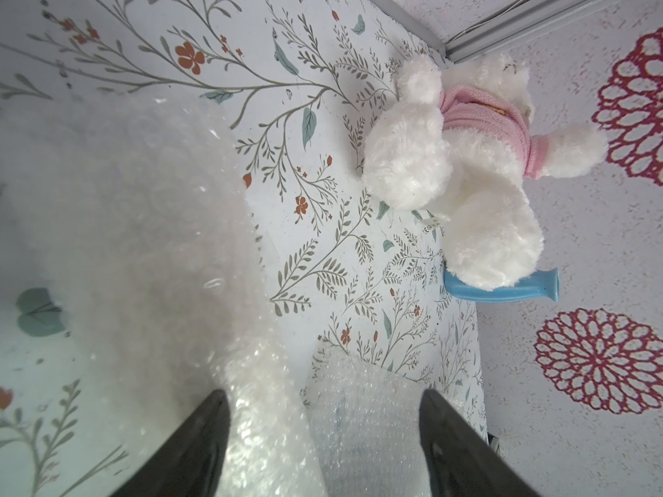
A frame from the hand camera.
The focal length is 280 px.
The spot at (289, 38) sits 200 mm from the camera.
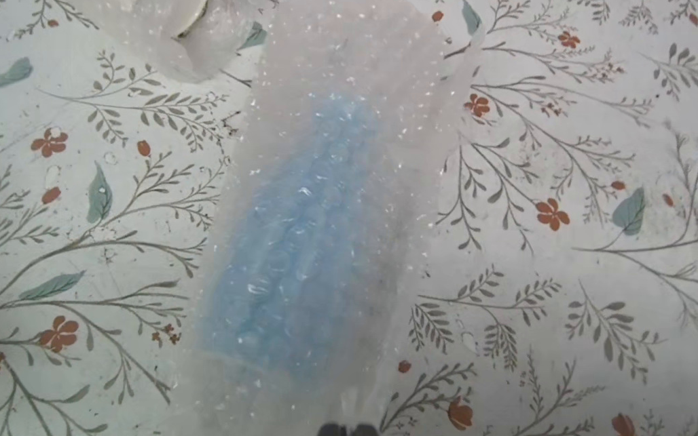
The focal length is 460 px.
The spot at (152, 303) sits 223 mm from the camera.
